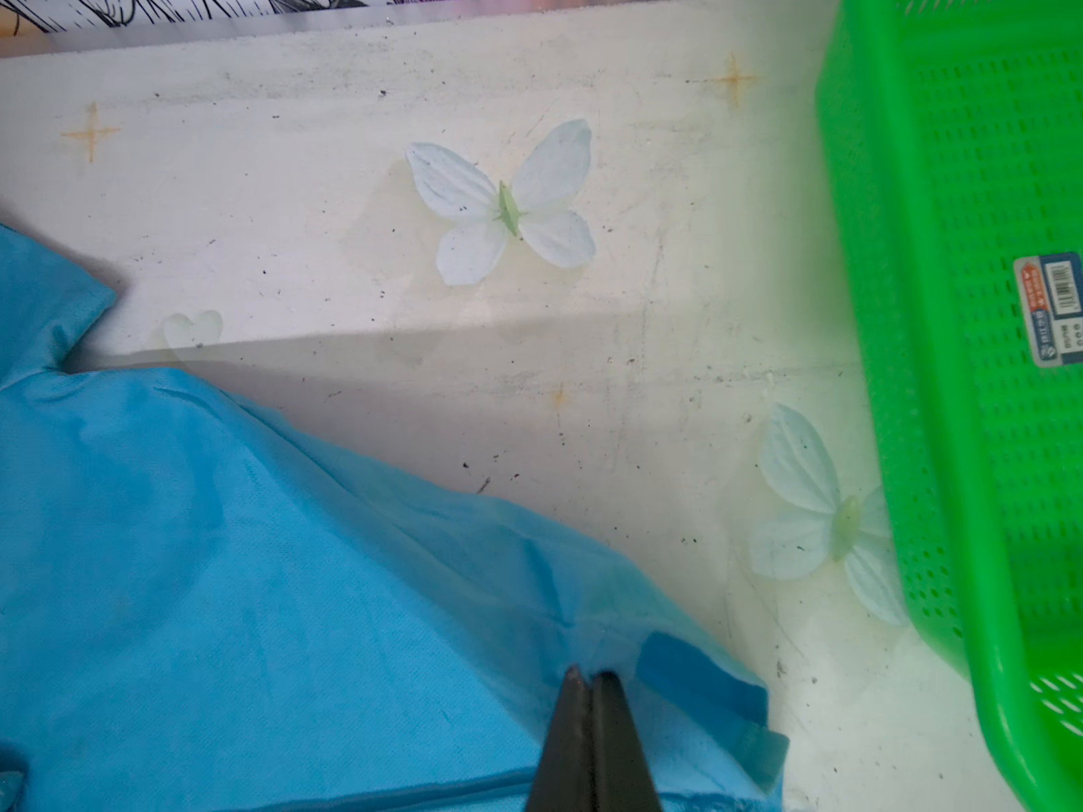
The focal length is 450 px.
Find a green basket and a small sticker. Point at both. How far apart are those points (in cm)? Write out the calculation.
Green basket: at (1029, 128), depth ≈ 24.3 cm
Small sticker: at (1061, 333), depth ≈ 23.2 cm
Difference across the image ≈ 10.5 cm
Depth difference = 24.3 - 23.2 = 1.1 cm
Distance = sqrt(difference across the image^2 + depth difference^2) = sqrt(10.5^2 + 1.1^2) = 10.6 cm
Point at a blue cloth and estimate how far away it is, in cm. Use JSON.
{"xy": [253, 624], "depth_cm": 23.4}
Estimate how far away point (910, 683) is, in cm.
22.5
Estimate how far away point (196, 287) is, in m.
0.26
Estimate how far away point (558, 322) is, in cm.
24.7
